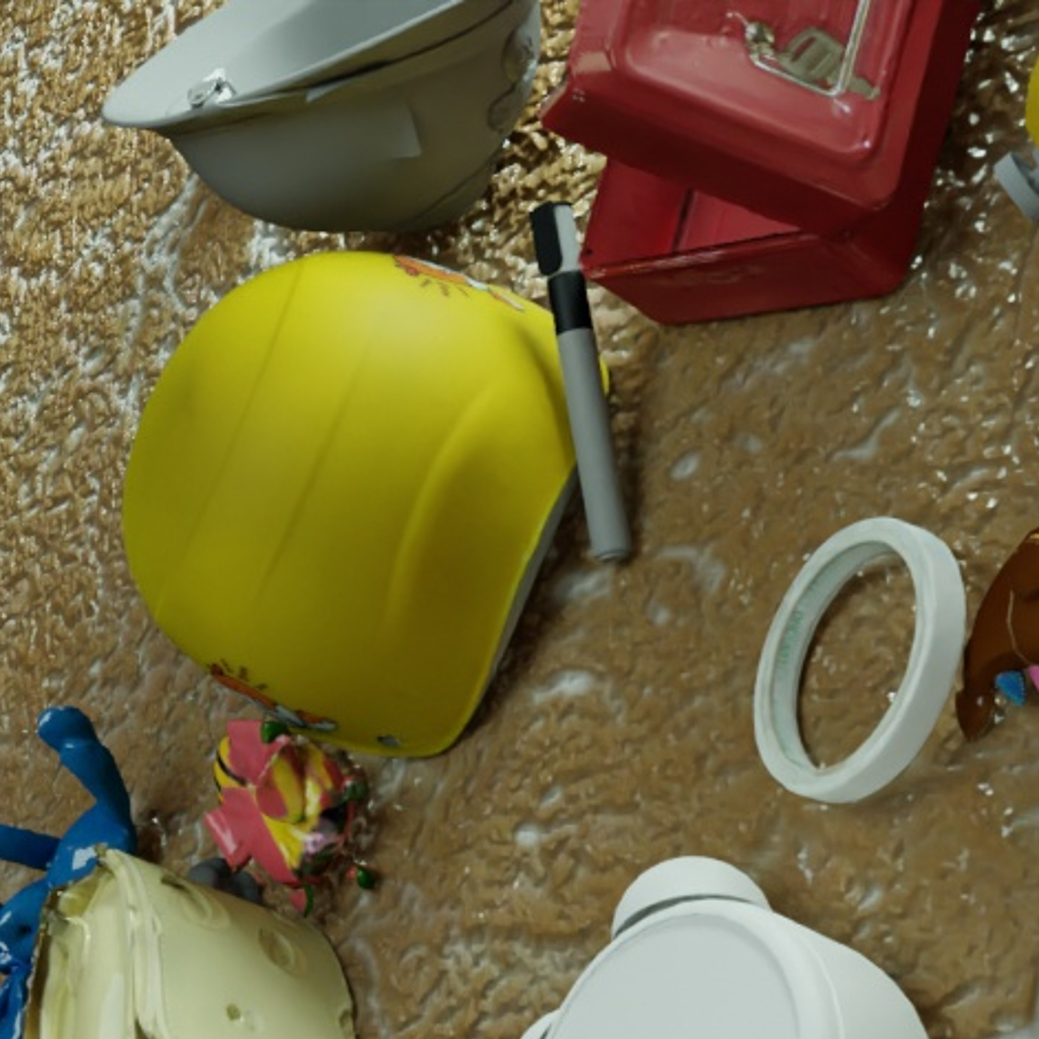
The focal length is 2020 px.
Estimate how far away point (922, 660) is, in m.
0.649
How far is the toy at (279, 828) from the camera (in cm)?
86.2
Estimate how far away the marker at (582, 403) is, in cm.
78.2
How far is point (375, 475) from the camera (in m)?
0.781
